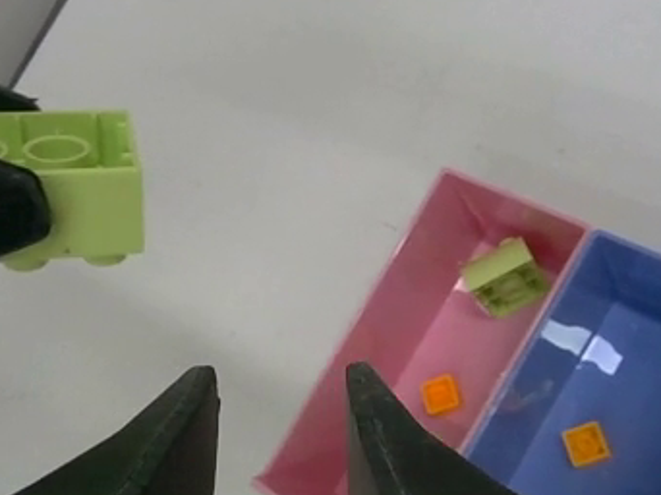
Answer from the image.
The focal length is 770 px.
To tow the blue bin at pixel (644,349) closer to the centre of the photo, which side of it should the rope be tied to, left or right?
[1] left [2] right
Answer:
[1] left
Suppose I mirror this picture across its horizontal axis. Would the blue bin at pixel (644,349) then appear on the left or right?
[1] left [2] right
Answer:
[2] right
